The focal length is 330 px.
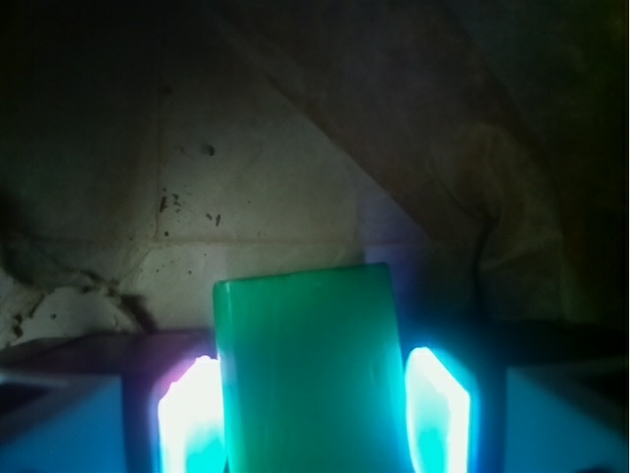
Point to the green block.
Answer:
(307, 379)

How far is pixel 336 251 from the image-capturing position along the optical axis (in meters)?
0.090
